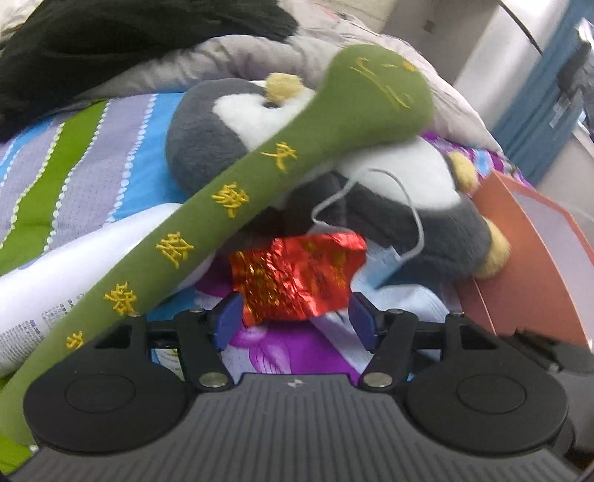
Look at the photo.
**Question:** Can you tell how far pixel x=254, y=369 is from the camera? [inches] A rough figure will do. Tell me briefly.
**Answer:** That's 6 in.

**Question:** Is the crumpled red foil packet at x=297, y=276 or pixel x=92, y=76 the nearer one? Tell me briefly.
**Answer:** The closer one is the crumpled red foil packet at x=297, y=276.

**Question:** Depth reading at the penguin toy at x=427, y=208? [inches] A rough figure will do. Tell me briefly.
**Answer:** Close to 7 in.

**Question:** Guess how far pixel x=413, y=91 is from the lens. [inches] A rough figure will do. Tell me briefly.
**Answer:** That's 7 in.

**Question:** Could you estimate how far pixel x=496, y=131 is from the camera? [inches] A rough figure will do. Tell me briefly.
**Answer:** Approximately 70 in.

